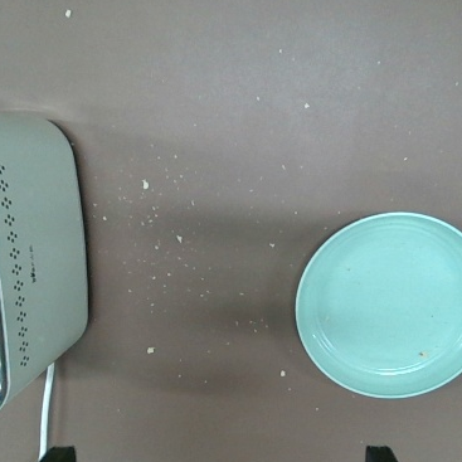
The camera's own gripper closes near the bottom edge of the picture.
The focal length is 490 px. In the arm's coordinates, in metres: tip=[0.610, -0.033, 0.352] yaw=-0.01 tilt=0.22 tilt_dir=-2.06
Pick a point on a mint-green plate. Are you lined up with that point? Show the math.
Mint-green plate: pixel (397, 304)
Spot straight below the gripper: (278, 235)
Gap right in the picture ≈ 0.124 m
Gap up in the picture ≈ -0.071 m
Picture right, in the arm's axes = (cos(yaw), sin(yaw)) = (cos(-0.01), sin(-0.01)) = (1.000, -0.010)
Picture up, in the arm's axes = (-sin(yaw), cos(yaw)) = (0.010, 1.000)
Move = gap right · picture right + gap up · picture up = 0.124 · (1.000, -0.010) + (-0.071) · (0.010, 1.000) = (0.123, -0.072) m
New position = tip + move = (0.610, -0.033) + (0.123, -0.072) = (0.733, -0.105) m
Length of the move = √(0.123² + (-0.072)²) = 0.143 m
Lined up (within 0.02 m)? 0.143 ≥ 0.02, so no
